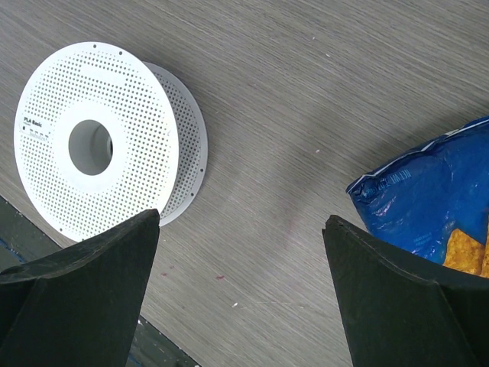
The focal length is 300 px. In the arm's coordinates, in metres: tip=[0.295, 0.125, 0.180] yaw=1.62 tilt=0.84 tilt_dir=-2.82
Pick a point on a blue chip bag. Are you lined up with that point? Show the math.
Blue chip bag: pixel (424, 202)
Spot straight below the gripper: (288, 190)
Offset right in the picture ≈ 0.114 m
Offset up in the picture ≈ -0.002 m
Picture right, in the arm's axes = (cos(yaw), sin(yaw)) = (cos(1.62), sin(1.62)) = (-0.049, 0.999)
Picture up, in the arm's axes = (-sin(yaw), cos(yaw)) = (-0.999, -0.049)
Move = offset right · picture right + offset up · picture up = 0.114 · (-0.049, 0.999) + (-0.002) · (-0.999, -0.049) = (-0.004, 0.114) m
New position = tip + move = (0.295, 0.125) + (-0.004, 0.114) = (0.291, 0.239) m
Distance to move = √((-0.004)² + 0.114²) = 0.114 m
Lined up (within 0.02 m)? 0.114 ≥ 0.02, so no
